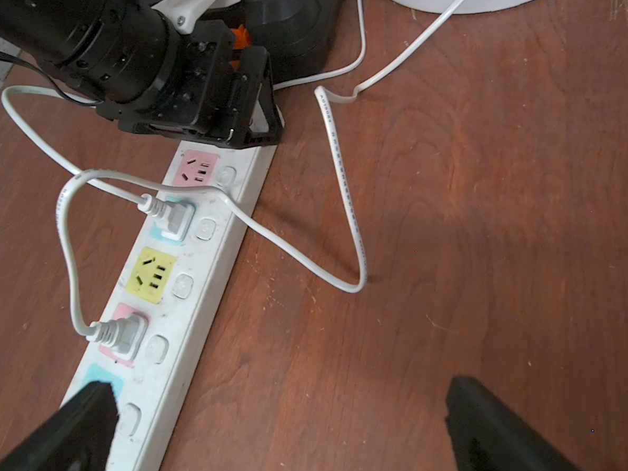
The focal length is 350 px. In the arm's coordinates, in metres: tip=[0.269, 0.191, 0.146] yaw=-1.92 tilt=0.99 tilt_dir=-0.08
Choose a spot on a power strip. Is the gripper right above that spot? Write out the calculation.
Power strip: pixel (171, 382)
Going straight down, the gripper lands at: (373, 400)
Offset right in the image ≈ -0.124 m
Offset up in the image ≈ 0.008 m
Image right, in the arm's axes = (cos(yaw), sin(yaw)) = (cos(-1.92), sin(-1.92)) = (-0.342, -0.940)
Image up, in the arm's axes = (-sin(yaw), cos(yaw)) = (0.940, -0.342)
Move = offset right · image right + offset up · image up = -0.124 · (-0.342, -0.940) + 0.008 · (0.940, -0.342) = (0.050, 0.114) m
New position = tip + move = (0.269, 0.191) + (0.050, 0.114) = (0.319, 0.305) m
Length of the move = √(0.050² + 0.114²) = 0.124 m
Lined up (within 0.02 m)? 0.124 ≥ 0.02, so no
